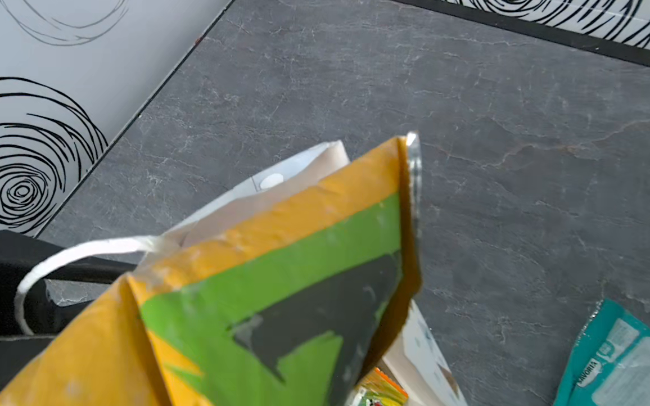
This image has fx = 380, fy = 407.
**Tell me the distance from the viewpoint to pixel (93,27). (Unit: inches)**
Roughly 19.7 inches.

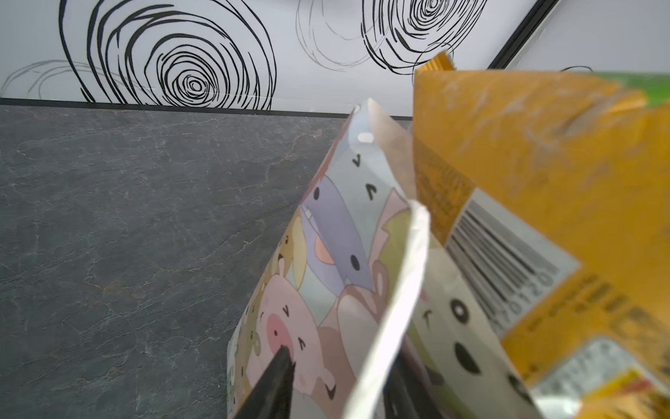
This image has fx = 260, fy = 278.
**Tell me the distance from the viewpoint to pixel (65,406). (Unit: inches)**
Roughly 8.8 inches.

